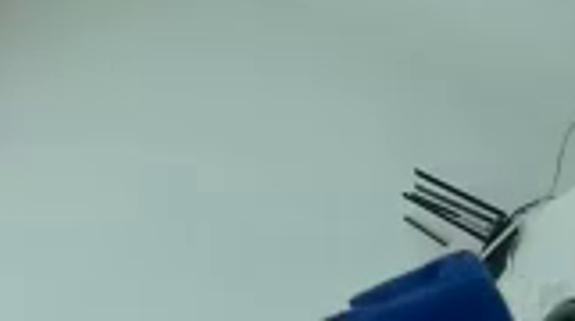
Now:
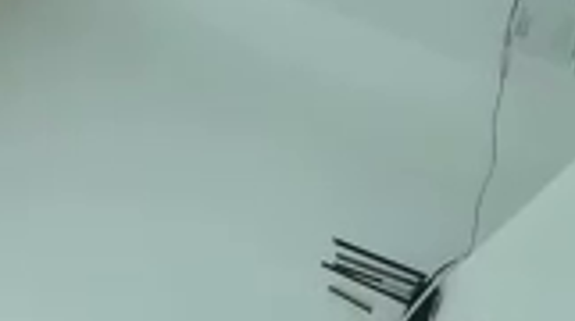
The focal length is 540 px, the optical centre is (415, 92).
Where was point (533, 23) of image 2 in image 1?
out of view
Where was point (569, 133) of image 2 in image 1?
out of view
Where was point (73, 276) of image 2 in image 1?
[154, 190]
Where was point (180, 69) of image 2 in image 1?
out of view
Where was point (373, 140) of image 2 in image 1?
[458, 72]
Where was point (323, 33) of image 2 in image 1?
out of view
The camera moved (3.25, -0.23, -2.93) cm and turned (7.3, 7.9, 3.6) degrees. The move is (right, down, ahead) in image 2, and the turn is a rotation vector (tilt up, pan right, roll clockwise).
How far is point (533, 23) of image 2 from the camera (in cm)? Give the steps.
Match in image 1: out of view, so can't triangulate
Depth by eye ~ 142.4 cm
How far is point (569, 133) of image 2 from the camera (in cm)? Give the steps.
Match in image 1: out of view, so can't triangulate
Depth by eye ~ 127.5 cm
